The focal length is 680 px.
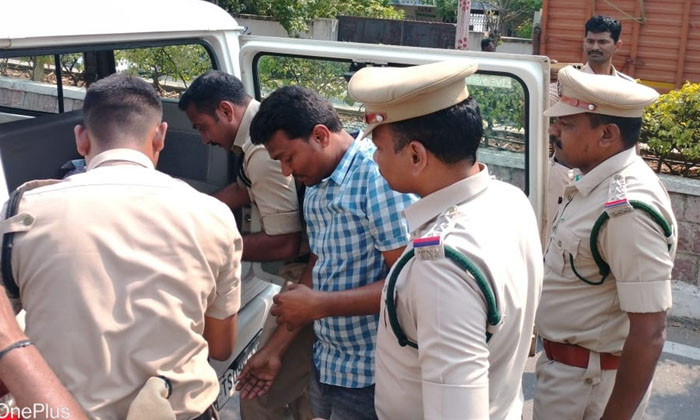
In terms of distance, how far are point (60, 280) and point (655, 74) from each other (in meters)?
9.78

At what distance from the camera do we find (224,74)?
8.15ft

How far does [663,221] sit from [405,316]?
0.89 m

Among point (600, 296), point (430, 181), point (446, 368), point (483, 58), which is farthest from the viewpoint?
point (483, 58)

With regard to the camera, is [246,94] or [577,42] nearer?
[246,94]

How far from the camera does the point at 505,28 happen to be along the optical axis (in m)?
22.1

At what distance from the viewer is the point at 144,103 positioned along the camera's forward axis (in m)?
1.73

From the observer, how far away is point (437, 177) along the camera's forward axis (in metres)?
1.43

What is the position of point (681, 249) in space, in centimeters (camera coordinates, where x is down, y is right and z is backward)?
(26, 220, -453)

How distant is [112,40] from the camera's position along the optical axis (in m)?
2.15

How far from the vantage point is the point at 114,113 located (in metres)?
1.68

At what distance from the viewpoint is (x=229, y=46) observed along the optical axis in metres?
2.77

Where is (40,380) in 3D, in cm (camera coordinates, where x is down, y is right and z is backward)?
(33, -59, -131)

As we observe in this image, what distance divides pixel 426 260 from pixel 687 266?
384 cm

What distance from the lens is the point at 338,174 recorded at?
1998 millimetres

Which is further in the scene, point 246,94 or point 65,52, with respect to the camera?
point 246,94

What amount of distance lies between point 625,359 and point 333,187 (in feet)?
3.08

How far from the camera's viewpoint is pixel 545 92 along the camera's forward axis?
7.53ft

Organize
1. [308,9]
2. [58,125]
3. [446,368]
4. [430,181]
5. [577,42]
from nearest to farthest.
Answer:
[446,368] → [430,181] → [58,125] → [577,42] → [308,9]

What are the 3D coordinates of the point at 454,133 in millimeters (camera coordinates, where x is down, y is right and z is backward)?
(-158, 216, -1411)

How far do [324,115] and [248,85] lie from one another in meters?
0.84

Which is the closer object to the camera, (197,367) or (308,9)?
(197,367)

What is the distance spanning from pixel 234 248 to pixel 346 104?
125cm
